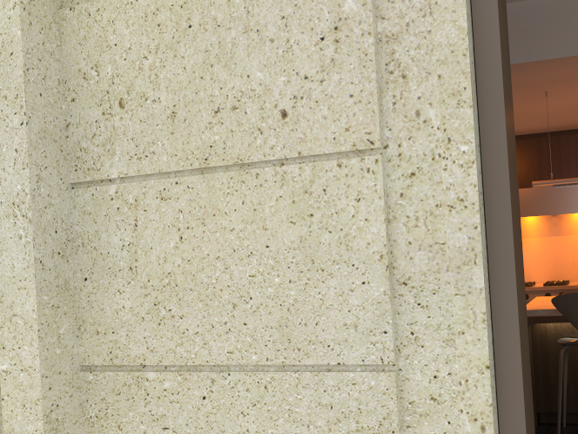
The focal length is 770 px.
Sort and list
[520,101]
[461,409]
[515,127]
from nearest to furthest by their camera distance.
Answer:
1. [461,409]
2. [520,101]
3. [515,127]

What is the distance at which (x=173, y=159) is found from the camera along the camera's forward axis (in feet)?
7.09

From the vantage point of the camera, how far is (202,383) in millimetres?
2111

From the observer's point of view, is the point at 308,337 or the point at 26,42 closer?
the point at 308,337

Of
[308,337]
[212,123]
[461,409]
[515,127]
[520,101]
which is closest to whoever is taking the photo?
[461,409]

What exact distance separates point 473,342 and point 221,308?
0.68 m

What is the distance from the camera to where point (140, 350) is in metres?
2.20

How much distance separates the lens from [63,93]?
2332 millimetres

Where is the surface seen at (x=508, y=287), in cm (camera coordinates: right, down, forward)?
(53, 17, 183)

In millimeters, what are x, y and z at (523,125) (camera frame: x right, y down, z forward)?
(2387, -936, 7743)

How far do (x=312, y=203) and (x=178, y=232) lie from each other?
41 cm

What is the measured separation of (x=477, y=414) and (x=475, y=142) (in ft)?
2.13

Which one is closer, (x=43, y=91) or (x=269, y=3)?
(x=269, y=3)

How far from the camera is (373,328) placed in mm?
1899

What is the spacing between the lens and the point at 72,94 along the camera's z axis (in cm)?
232

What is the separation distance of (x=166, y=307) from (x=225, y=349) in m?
0.22

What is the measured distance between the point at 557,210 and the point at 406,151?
688 cm

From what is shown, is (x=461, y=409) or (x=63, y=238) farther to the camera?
(x=63, y=238)

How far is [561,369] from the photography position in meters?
5.30

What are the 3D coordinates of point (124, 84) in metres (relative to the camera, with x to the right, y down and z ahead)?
(-0.46, -0.37, 2.24)

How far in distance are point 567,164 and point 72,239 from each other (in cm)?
698

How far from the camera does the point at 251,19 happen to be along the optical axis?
2.06 meters

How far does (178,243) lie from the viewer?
7.06ft
